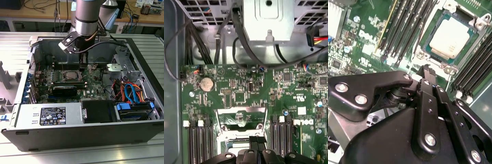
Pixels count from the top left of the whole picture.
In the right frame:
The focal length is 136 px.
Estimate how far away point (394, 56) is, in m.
0.197
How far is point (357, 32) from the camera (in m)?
0.186
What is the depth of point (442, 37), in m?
0.180
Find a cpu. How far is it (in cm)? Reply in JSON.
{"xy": [449, 38], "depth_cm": 18.0}
